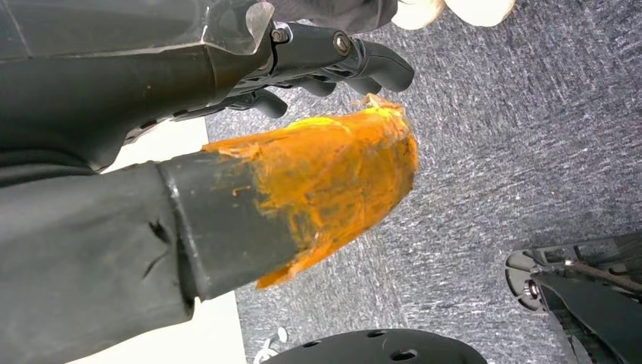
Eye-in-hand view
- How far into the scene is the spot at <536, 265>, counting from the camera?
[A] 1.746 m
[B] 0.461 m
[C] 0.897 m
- B
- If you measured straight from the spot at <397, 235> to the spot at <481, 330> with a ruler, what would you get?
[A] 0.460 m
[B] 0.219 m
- B
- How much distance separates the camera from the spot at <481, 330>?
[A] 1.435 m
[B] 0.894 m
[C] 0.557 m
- C
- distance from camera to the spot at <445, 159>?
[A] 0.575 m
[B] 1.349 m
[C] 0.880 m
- A
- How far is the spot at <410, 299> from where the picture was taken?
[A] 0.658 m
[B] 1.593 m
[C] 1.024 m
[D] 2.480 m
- A
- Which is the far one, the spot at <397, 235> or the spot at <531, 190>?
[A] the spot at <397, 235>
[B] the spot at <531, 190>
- A
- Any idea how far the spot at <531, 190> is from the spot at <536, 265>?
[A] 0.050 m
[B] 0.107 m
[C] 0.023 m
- B
